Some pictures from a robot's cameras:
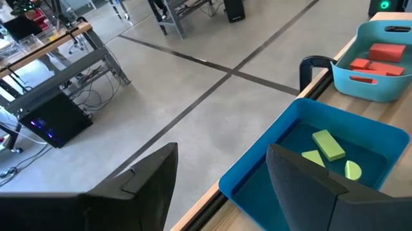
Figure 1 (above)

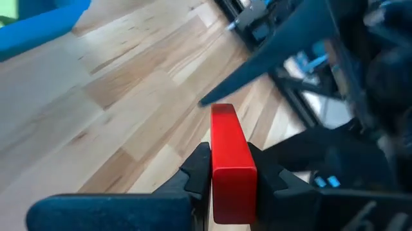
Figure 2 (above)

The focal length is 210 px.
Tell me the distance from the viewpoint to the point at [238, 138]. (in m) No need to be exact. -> 0.1
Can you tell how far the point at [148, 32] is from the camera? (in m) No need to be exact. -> 0.3
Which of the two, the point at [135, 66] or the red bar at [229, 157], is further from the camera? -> point at [135, 66]
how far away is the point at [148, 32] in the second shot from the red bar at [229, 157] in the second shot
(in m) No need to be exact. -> 0.3
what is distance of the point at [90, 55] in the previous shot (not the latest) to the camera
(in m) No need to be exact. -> 2.9
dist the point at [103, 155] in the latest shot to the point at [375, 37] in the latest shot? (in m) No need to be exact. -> 0.3
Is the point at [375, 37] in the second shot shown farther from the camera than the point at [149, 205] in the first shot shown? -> Yes.
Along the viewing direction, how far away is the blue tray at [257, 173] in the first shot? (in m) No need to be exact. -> 0.4
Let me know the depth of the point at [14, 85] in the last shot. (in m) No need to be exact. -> 0.2
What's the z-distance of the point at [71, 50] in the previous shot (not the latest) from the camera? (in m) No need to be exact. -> 3.7
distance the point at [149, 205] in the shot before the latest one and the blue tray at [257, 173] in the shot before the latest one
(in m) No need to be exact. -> 0.4
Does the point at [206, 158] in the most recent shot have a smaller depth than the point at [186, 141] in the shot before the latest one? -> Yes.
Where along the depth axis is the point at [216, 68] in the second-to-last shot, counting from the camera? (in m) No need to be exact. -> 2.5
